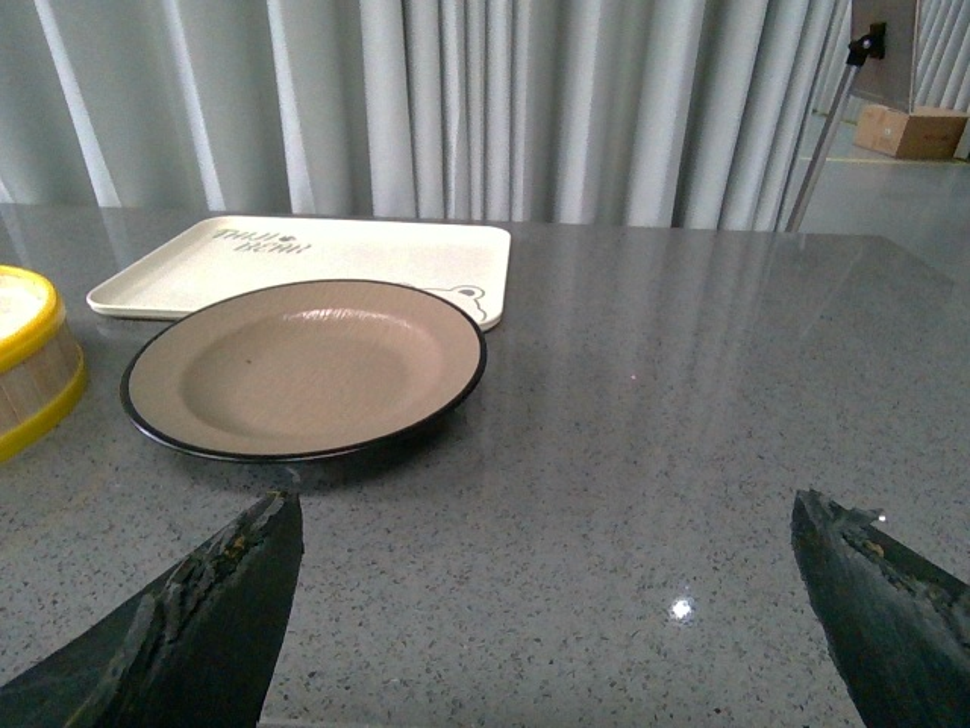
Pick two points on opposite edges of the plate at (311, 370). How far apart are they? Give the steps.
True size ≈ 21.7 cm
Opposite edges: (122, 389), (486, 353)
Size in the image = √((486 − 122)² + (389 − 353)²) = 366 px
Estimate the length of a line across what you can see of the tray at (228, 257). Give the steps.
True size ≈ 37.6 cm
Opposite edges: (132, 265), (504, 277)
Size in the image = √((504 − 132)² + (277 − 265)²) = 372 px
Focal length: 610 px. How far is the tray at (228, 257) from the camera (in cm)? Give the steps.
Depth = focal length × true size ÷ size in the image = 610 × 37.6 ÷ 372 = 61.7 cm
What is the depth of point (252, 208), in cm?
81.6
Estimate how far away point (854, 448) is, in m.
0.391
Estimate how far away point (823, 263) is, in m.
0.694
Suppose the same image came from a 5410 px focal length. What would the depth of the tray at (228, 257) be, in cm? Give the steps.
Depth = focal length × true size ÷ size in the image = 5410 × 37.6 ÷ 372 = 546.8 cm
